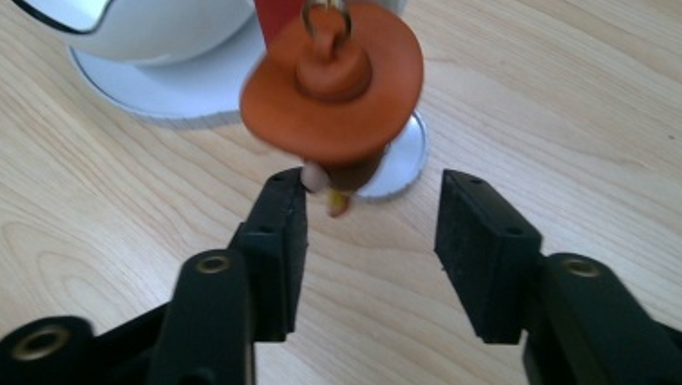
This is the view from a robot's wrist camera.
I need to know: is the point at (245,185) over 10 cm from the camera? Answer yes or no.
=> yes
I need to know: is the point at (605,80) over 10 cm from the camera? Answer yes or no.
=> yes
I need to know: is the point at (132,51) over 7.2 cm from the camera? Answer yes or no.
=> yes
